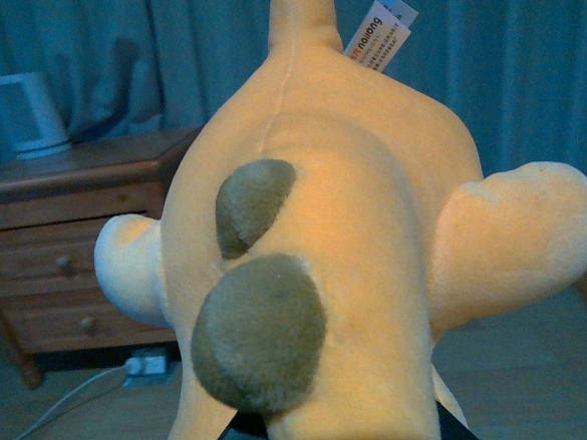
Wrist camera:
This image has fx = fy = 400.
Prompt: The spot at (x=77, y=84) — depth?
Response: 38.8 inches

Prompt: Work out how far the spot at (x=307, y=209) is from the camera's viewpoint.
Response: 2.7 inches

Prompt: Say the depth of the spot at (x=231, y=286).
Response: 2.3 inches

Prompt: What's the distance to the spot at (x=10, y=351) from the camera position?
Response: 36.7 inches

